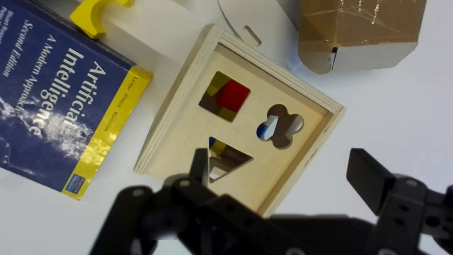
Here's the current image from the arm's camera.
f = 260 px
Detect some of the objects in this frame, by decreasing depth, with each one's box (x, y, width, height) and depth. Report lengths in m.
- brown cardboard box: [299, 0, 127, 74], 0.295 m
- blue book: [0, 0, 152, 199], 0.285 m
- yellow plastic block: [70, 0, 65, 39], 0.275 m

